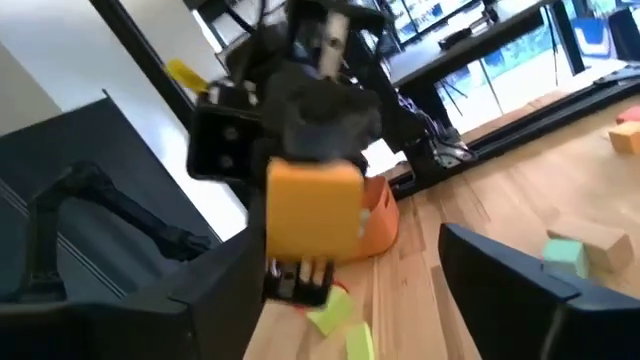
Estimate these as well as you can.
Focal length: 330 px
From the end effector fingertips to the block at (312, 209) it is 0.02 metres.
